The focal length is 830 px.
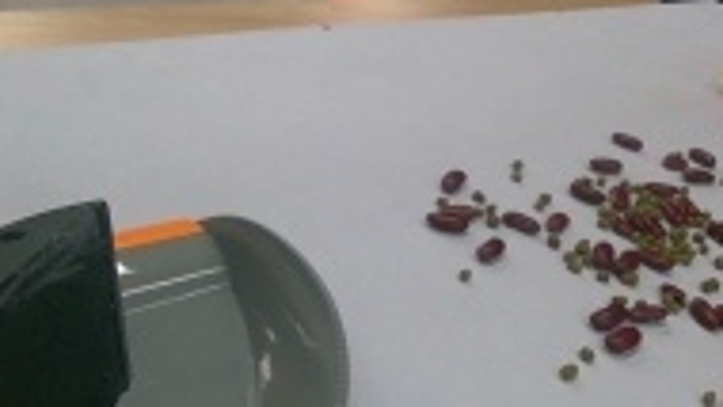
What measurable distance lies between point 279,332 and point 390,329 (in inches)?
1.56

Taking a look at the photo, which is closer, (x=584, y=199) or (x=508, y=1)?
(x=584, y=199)

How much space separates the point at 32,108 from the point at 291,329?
18.0cm

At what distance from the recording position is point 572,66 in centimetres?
49.8

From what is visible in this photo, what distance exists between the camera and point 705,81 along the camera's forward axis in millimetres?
513

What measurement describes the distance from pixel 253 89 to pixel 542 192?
5.77 inches

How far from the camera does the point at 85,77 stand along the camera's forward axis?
38.5 centimetres

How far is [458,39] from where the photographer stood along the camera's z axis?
0.509m

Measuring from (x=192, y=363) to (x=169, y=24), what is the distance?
1.006 ft

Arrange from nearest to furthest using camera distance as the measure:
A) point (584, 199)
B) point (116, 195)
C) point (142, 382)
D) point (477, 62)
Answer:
1. point (142, 382)
2. point (116, 195)
3. point (584, 199)
4. point (477, 62)

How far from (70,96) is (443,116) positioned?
16.9cm

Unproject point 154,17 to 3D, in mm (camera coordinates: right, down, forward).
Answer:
(-121, -110, 505)

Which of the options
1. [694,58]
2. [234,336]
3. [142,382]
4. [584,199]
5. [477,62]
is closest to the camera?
[142,382]

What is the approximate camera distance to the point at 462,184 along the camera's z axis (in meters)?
0.347

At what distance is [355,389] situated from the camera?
0.237 meters

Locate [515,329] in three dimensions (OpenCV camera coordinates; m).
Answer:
(0.051, 0.042, 0.270)

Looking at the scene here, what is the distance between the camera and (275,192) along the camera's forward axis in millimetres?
324

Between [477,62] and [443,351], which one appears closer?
[443,351]

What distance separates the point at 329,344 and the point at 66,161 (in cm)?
15.7

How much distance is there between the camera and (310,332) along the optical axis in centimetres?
22.8

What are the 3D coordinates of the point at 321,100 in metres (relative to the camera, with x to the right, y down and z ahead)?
(-0.018, -0.049, 0.402)

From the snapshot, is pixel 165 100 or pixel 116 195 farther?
pixel 165 100

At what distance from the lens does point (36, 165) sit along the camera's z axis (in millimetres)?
315
